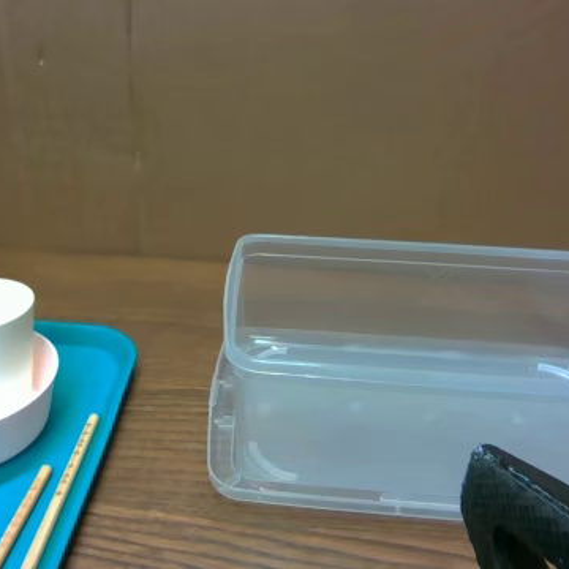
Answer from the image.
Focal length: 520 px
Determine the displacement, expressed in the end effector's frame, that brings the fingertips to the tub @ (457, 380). right: 12.2 centimeters; down: 8.2 centimeters; forward: 14.5 centimeters
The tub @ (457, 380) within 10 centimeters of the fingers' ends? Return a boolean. false
